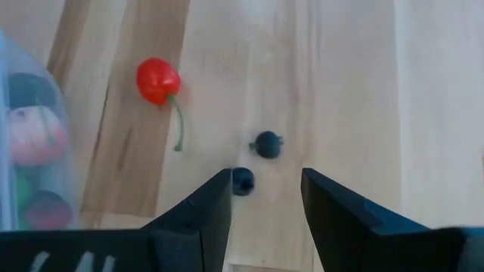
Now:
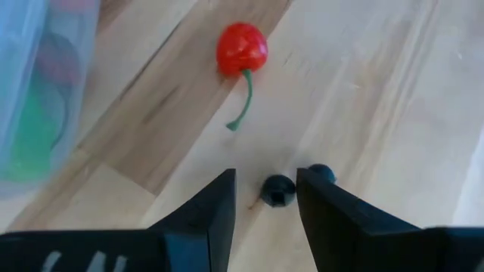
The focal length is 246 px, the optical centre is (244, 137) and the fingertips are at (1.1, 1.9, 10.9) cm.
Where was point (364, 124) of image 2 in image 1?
[291, 81]
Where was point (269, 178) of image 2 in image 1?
[233, 171]
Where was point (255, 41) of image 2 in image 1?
[163, 71]
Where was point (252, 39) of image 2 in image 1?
[160, 70]
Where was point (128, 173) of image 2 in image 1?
[125, 211]
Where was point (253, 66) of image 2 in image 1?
[172, 92]
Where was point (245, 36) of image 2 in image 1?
[154, 70]
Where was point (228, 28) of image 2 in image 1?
[138, 69]
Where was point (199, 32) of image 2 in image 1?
[127, 78]
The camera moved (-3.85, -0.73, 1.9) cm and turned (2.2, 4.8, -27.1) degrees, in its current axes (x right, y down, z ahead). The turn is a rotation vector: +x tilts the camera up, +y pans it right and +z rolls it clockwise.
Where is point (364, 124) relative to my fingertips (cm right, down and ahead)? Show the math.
Match in image 1: (291, 81)
Lens distortion: small
Without the rotation = (291, 81) rotated by (-2.2, -4.8, 27.1) degrees = (288, 113)
Parallax in x = 288 - 364 = -76 px
Pixels from centre = 288 - 244 = 44 px
Depth = (focal length × move right - pixels from centre × move ahead) / parallax = (246 × (-3.85) - 44 × 1.9) / (-76) = (-947.1 - 83.6) / (-76) = -1030.7 / (-76) = 13.6 cm
Right of the camera = (x - centre x) × depth / focal length = (364 - 244) × 13.6 / 246 = 6.6 cm
Down from the camera = (y - centre y) × depth / focal length = (124 - 137) × 13.6 / 246 = -0.7 cm
From the fingertips = (right, down, depth) - fingertips = (6.6, -0.7, 13.6) - (1.1, 1.9, 10.9) = (5.5, -2.6, 2.7) cm
Between the fingers? no
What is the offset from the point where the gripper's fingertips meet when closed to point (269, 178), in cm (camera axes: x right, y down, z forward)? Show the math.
Match in image 1: (233, 171)
Lens distortion: small
Without the rotation = (233, 171) rotated by (-2.2, -4.8, 27.1) degrees = (196, 167)
Parallax in x = 196 - 269 = -73 px
Pixels from centre = 196 - 244 = -48 px
Depth = (focal length × move right - pixels from centre × move ahead) / parallax = (246 × (-3.85) - (-48) × 1.9) / (-73) = (-947.1 - (-91.2)) / (-73) = -855.9 / (-73) = 11.7 cm
Right of the camera = (x - centre x) × depth / focal length = (269 - 244) × 11.7 / 246 = 1.2 cm
Down from the camera = (y - centre y) × depth / focal length = (178 - 137) × 11.7 / 246 = 1.9 cm
From the fingertips = (right, down, depth) - fingertips = (1.2, 1.9, 11.7) - (1.1, 1.9, 10.9) = (0.1, 0.0, 0.8) cm
Between the fingers? maybe
